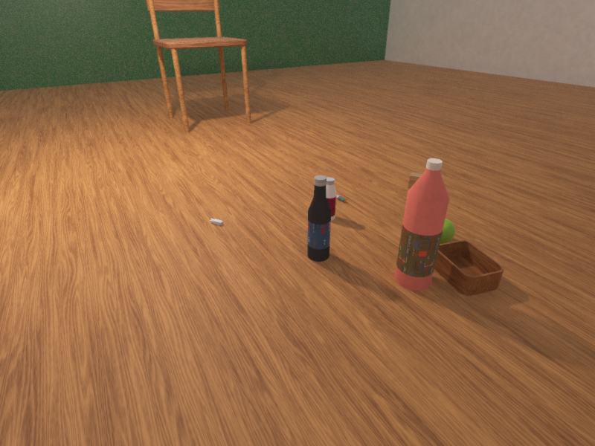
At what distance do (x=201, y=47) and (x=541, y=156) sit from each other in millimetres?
1755

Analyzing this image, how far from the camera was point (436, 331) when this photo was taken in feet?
2.496

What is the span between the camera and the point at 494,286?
0.865m

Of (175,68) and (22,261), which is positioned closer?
(22,261)

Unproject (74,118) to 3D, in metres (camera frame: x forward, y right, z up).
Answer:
(2.377, -1.457, 0.683)

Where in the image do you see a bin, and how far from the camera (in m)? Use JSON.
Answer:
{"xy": [470, 266], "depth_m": 0.949}

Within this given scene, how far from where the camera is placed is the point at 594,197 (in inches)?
51.32

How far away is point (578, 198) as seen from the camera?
1299mm

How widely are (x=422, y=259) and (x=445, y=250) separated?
0.169 m

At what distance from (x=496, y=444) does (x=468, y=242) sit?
0.511m

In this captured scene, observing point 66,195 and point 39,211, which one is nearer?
point 39,211

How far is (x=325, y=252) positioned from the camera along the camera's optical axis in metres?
0.969

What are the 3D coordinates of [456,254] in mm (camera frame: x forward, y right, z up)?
(979, 428, -85)

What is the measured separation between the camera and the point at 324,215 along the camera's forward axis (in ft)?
2.988

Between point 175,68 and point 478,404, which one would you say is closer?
point 478,404

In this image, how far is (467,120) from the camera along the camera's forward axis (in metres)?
2.262

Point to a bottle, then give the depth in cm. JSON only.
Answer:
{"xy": [319, 222], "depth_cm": 91.8}

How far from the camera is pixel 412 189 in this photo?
788 millimetres

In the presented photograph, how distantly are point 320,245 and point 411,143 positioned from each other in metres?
1.143
